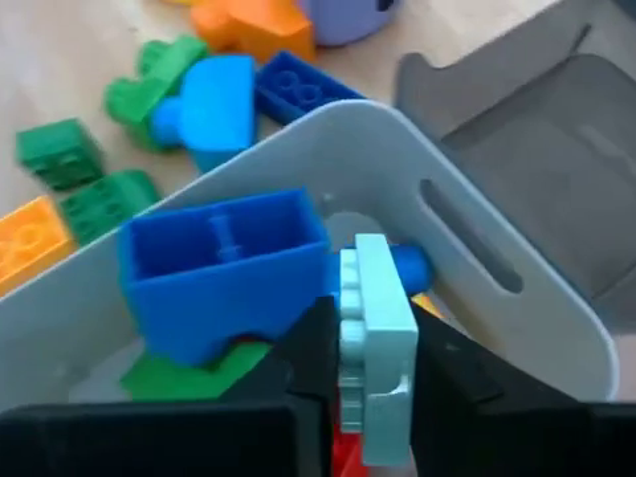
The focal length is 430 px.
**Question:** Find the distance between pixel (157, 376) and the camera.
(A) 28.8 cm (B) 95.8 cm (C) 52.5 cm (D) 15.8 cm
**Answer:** D

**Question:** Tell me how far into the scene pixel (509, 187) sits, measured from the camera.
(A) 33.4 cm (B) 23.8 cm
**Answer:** B

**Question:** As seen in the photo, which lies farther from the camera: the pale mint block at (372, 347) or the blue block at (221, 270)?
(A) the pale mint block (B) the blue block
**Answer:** B

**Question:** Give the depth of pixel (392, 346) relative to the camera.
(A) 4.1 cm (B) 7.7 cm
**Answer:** B

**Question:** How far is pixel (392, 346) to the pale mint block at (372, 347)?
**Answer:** 0.4 cm

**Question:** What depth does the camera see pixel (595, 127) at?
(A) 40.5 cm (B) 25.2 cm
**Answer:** B

